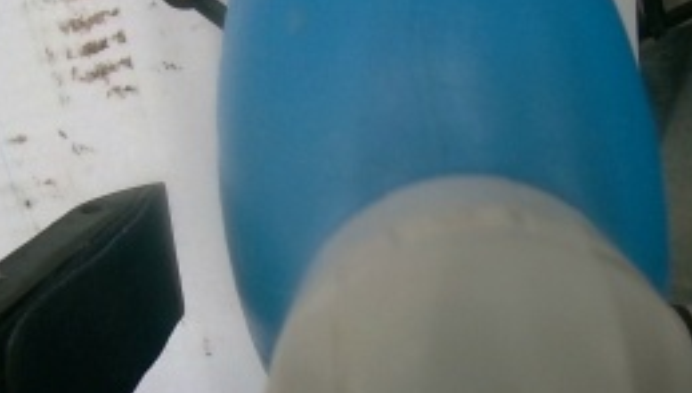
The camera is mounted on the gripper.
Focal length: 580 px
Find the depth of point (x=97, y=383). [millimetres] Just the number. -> 92
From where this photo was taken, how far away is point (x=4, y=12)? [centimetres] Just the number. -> 27.5
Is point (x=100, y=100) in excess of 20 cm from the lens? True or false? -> true
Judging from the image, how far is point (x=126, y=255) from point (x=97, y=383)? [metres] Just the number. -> 0.020
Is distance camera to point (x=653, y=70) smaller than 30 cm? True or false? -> false
